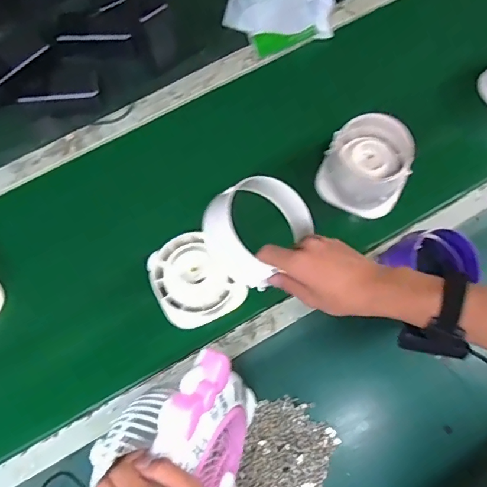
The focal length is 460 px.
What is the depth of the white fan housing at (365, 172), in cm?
76.2
